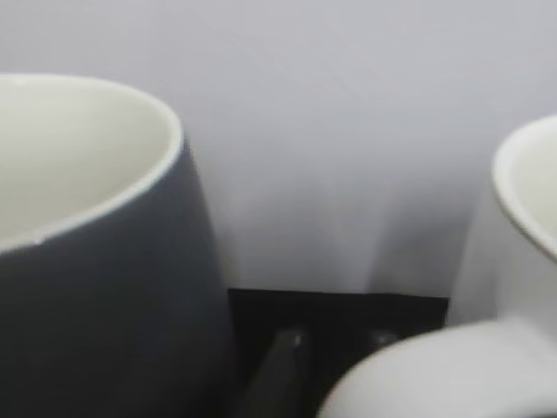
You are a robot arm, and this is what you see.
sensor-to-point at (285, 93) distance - 19.7 cm
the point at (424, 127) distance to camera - 19.8 cm
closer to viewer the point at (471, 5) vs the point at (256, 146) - the point at (471, 5)
